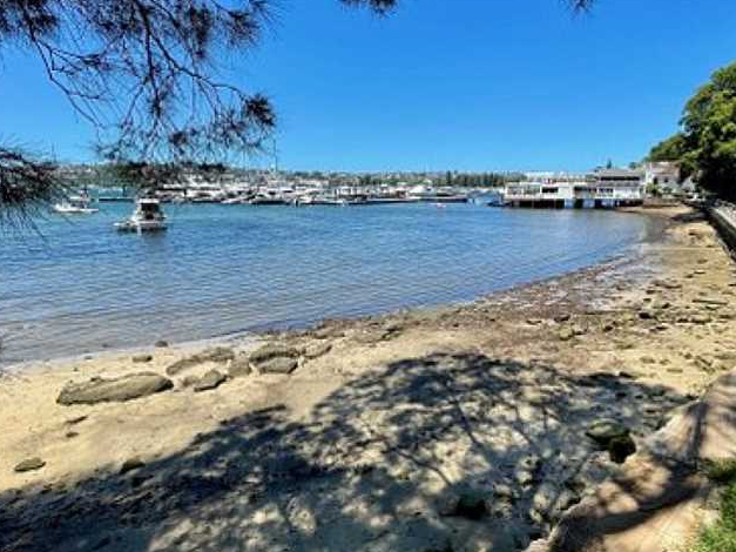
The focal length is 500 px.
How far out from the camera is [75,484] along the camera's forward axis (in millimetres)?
5664

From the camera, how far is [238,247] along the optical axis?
29500 mm

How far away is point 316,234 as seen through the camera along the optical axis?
126ft

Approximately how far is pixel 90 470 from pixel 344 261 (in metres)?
18.3

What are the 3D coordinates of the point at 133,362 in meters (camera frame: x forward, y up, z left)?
(9.99, -1.63, 4.38)

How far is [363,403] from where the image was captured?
7.17 m

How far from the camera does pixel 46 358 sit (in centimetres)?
1071

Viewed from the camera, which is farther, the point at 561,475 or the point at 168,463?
the point at 168,463

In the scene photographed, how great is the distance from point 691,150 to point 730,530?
46103mm

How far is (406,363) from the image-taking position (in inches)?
347

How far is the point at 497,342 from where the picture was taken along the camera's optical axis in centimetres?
985

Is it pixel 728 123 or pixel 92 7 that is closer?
pixel 92 7

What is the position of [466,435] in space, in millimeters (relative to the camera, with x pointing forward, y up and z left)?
(5799, -1871, -1179)

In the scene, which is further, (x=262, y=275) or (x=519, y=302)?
(x=262, y=275)

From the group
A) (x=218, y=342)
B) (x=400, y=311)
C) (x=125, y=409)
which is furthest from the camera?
(x=400, y=311)

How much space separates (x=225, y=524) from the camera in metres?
4.54

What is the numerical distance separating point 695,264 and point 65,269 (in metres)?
25.4

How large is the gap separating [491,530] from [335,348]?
6348 millimetres

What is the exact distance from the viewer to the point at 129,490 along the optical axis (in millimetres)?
5394

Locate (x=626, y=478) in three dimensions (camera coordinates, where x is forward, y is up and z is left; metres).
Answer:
(2.65, -1.13, -1.44)

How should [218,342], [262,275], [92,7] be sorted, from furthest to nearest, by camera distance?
[262,275] → [218,342] → [92,7]

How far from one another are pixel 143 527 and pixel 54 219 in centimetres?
328

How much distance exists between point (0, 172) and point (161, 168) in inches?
34.4
